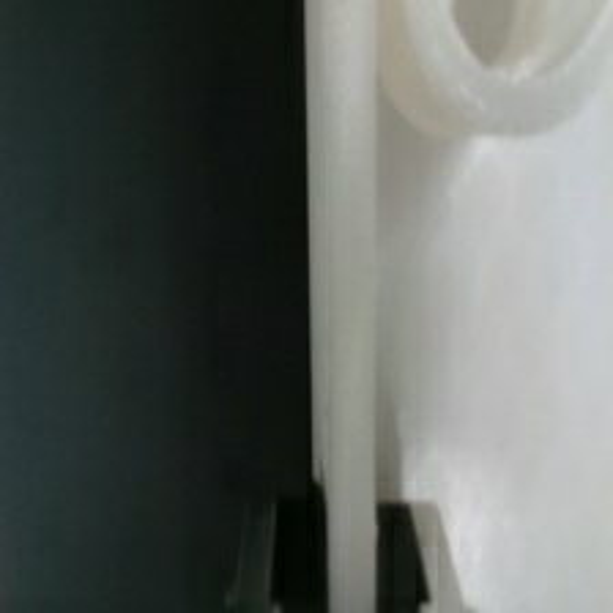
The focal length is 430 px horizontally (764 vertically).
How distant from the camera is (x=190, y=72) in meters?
0.12

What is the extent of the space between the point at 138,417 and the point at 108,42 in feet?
0.20

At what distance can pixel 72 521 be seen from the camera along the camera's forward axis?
13.8 centimetres

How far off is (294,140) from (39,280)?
0.263 ft

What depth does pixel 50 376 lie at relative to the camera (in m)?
0.13

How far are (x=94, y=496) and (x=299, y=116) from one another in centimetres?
9.3

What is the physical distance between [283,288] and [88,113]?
2.45 inches

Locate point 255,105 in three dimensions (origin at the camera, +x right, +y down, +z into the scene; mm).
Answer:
(-16, -31, 122)

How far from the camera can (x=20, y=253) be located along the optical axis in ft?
0.43

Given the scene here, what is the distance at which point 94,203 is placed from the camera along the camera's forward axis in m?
0.13

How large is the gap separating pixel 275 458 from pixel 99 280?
60 mm

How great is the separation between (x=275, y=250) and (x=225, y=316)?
19mm

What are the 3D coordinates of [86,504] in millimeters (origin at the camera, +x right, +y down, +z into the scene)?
(-71, 36, 137)

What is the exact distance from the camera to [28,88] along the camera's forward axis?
125mm

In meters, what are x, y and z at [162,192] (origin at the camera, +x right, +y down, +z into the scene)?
(-0.043, -0.018, 0.126)

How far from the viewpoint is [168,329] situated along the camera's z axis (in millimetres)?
130

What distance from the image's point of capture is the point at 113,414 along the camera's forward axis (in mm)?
134

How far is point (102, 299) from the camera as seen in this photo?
130 mm
